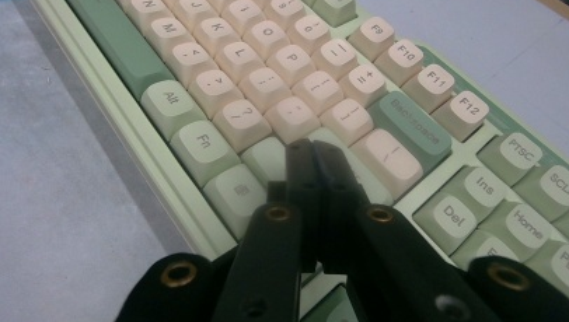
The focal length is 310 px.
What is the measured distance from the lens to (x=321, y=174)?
8.3cm

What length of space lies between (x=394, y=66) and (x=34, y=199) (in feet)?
0.53

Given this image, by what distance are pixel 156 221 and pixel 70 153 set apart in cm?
4.8

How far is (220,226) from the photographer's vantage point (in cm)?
10.3

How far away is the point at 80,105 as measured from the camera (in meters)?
0.14

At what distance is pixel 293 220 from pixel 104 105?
98 mm

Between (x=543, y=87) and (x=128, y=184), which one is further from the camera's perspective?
(x=543, y=87)

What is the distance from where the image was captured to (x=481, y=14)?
0.26 m

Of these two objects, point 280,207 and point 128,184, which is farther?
point 128,184

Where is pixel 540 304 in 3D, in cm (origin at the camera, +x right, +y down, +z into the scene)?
(4.3, 2.4, 5.2)

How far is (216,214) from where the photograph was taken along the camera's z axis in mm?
106

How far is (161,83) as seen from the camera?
119mm

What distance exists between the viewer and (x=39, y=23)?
0.16m

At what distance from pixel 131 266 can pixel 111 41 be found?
9.2 cm

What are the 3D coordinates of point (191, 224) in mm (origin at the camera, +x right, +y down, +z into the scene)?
(-32, 22, 104)

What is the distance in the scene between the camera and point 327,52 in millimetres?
140
